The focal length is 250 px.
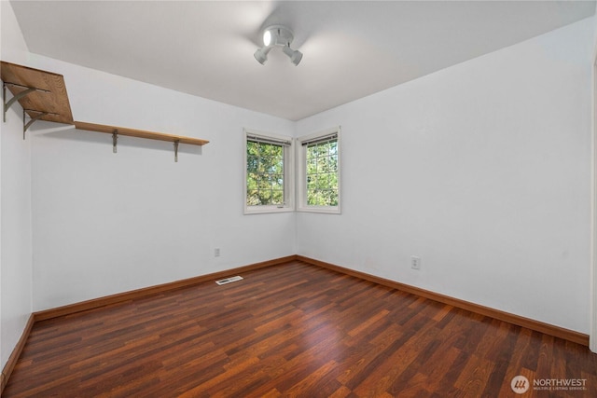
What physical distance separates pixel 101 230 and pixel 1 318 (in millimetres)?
1191

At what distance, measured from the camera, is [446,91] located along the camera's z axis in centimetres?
261

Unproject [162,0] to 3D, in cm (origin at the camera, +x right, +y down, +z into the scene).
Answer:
(-93, -136, 168)

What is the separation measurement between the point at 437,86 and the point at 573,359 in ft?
8.42

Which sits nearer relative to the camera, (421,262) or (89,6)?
(89,6)

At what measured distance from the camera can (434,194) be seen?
2.70 metres

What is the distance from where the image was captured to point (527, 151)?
212 centimetres

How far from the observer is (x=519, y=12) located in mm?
1807

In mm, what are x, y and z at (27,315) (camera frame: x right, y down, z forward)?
(-2296, 988, 2084)

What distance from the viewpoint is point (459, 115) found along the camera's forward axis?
252 centimetres

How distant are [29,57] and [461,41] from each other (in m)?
3.88

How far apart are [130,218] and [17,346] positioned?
1.31m

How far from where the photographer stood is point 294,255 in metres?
4.41

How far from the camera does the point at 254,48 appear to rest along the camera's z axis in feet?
7.30

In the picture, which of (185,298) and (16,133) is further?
(185,298)

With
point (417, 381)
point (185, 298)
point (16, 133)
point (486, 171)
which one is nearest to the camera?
point (417, 381)

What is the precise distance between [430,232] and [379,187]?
0.82 metres

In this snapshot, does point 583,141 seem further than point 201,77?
No

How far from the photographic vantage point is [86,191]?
98.8 inches

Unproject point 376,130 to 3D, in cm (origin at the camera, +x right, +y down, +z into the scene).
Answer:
(103, -91, 325)

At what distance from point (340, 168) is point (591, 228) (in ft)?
8.26

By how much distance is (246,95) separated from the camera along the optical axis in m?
3.29

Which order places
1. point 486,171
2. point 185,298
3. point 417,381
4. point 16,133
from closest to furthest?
point 417,381
point 16,133
point 486,171
point 185,298
